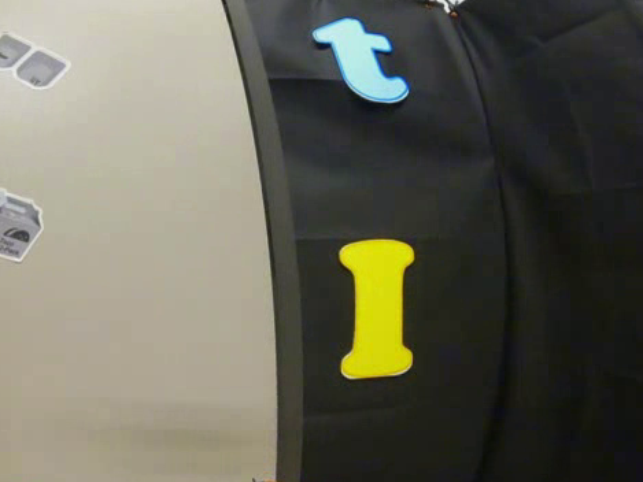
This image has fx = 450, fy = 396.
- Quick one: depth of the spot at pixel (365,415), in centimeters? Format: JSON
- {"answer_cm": 80.1}
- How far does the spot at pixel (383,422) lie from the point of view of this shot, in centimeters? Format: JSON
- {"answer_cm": 81.0}
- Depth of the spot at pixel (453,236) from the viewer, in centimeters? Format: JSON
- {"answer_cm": 92.1}
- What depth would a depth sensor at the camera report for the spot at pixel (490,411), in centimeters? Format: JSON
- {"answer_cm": 89.3}
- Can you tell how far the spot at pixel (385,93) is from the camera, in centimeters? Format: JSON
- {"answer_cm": 100.4}
